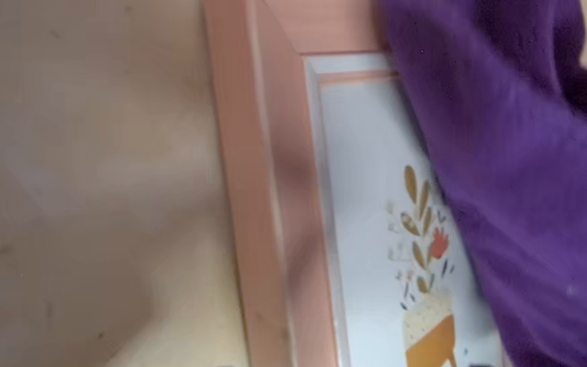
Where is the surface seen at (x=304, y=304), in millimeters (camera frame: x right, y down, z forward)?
(4, 29, 121)

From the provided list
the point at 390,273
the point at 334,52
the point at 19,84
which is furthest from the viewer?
the point at 390,273

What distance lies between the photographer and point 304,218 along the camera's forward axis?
0.392ft

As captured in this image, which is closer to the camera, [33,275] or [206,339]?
[33,275]

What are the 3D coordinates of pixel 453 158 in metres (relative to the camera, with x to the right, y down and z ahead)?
(0.048, -0.007, 0.130)

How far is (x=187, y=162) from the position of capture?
0.118 meters

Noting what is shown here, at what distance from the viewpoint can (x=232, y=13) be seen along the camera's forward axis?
4.25 inches

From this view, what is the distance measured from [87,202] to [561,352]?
145 mm

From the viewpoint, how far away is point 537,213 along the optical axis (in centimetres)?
11.9

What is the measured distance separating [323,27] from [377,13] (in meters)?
0.023

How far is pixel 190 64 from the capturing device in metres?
0.116

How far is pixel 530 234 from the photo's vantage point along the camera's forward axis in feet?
0.405

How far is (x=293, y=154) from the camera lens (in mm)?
116

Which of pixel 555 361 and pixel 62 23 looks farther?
pixel 555 361

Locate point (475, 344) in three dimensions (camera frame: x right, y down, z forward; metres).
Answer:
(0.072, 0.059, 0.177)

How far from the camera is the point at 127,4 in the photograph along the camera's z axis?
0.105 m

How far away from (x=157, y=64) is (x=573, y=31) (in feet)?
0.411

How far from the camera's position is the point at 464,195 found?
5.43 inches

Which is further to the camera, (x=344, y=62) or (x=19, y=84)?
(x=344, y=62)

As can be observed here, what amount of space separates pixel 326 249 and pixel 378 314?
31 mm

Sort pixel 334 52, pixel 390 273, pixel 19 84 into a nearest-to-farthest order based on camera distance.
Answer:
pixel 19 84, pixel 334 52, pixel 390 273

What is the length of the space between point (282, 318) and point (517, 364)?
0.098m
